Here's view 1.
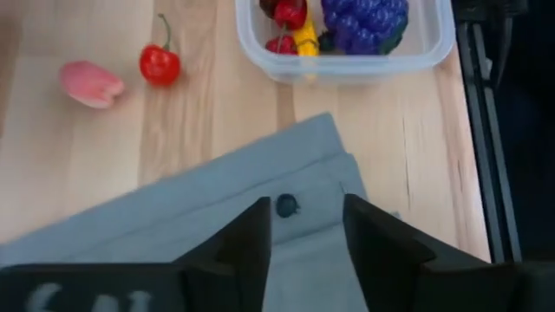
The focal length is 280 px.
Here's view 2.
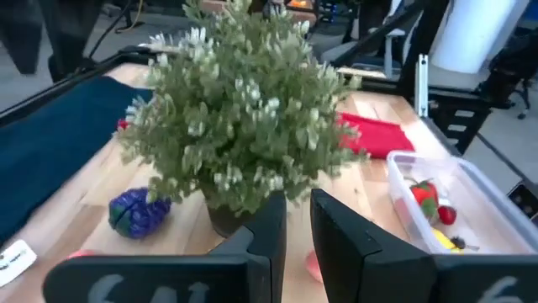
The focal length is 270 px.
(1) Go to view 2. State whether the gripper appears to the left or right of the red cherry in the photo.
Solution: Left
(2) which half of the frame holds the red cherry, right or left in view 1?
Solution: Left
